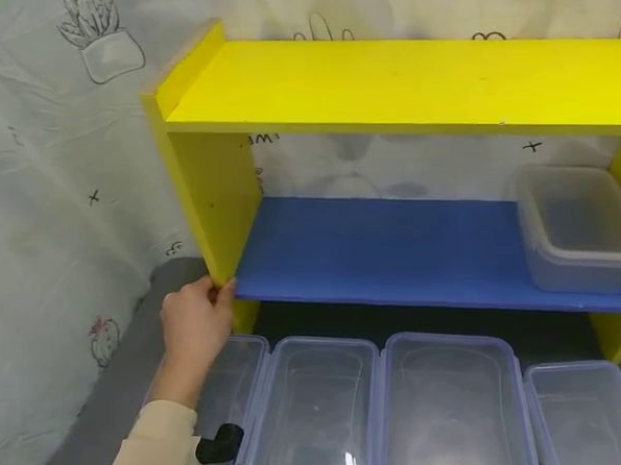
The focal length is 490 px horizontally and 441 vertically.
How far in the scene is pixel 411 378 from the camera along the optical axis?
564mm

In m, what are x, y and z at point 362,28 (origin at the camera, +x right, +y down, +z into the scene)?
(0.058, -0.255, 0.530)

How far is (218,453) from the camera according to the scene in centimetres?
50.7

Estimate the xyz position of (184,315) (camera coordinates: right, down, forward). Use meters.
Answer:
(-0.132, 0.096, 0.536)

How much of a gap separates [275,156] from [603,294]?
464mm

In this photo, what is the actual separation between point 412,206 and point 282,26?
32.4 centimetres

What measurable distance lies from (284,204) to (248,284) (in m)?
0.164

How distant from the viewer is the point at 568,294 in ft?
1.808

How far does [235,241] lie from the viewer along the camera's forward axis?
0.644 meters

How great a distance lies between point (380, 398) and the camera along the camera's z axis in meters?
0.555

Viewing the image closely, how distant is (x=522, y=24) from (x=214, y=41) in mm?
341

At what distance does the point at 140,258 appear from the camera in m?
0.798

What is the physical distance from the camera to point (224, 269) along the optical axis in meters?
0.611

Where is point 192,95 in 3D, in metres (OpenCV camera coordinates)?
(-0.110, -0.143, 0.457)

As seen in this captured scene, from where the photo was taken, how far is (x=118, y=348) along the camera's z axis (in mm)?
742

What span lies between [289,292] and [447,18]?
39.3cm

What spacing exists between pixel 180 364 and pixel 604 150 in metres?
0.585

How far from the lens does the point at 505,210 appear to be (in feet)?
2.229
